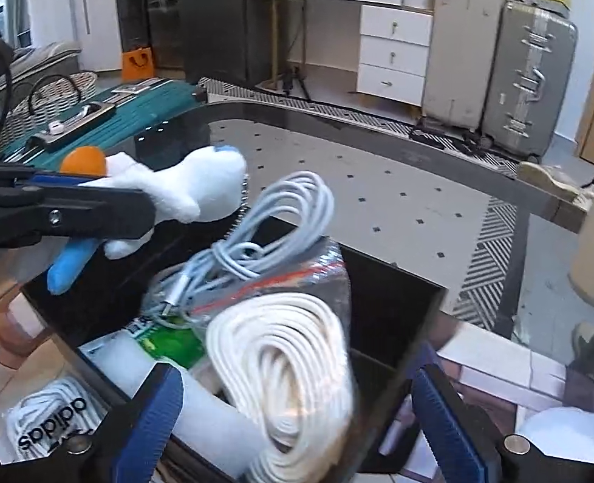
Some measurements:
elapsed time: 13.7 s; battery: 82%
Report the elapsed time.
The elapsed time is 13.7 s.
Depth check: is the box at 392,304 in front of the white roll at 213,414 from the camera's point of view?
No.
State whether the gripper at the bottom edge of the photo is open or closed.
It is open.
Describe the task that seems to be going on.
Items such as a small plush toy and bundled cables seem to be being put into or taken out of a black box.
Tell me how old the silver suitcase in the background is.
The photo can't show how old the suitcase is.
